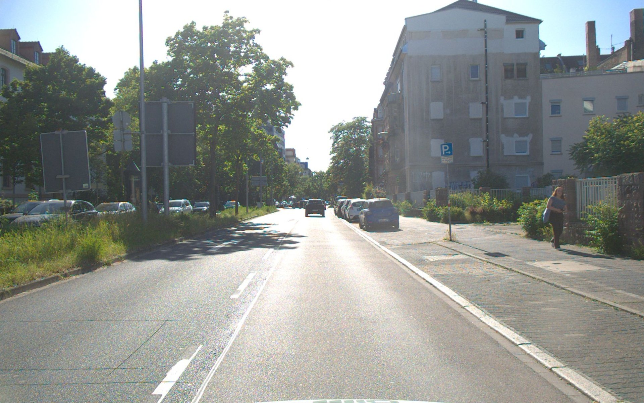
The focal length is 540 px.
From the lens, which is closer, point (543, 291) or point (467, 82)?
point (543, 291)

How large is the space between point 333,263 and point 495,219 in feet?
57.7

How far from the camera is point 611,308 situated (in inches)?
293

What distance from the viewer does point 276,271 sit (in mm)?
11439

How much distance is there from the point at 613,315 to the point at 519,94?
2034 inches

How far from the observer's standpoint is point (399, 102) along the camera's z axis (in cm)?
6105

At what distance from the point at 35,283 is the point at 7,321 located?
2527mm

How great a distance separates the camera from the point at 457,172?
181 feet

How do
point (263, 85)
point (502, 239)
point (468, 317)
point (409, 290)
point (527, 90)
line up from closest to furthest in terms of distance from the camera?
point (468, 317) → point (409, 290) → point (502, 239) → point (263, 85) → point (527, 90)

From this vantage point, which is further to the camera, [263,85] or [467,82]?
[467,82]

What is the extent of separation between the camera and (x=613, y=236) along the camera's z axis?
515 inches

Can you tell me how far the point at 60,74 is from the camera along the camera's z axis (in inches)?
1483

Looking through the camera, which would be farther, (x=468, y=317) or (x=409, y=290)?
(x=409, y=290)

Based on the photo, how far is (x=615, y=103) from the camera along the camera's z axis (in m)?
53.4

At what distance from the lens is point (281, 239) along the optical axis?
66.1 feet

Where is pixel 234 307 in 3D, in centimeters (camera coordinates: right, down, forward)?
(-133, 148, 775)

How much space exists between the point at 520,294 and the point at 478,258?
4928mm

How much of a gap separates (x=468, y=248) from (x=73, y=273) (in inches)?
411

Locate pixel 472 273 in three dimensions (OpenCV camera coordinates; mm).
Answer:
(2981, 1473, 11132)

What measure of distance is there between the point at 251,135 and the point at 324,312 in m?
29.7

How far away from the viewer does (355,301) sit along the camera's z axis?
835 centimetres

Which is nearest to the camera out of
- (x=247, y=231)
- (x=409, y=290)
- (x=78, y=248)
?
(x=409, y=290)

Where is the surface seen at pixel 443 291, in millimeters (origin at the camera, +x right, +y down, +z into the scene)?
(2024, 1542, 9397)
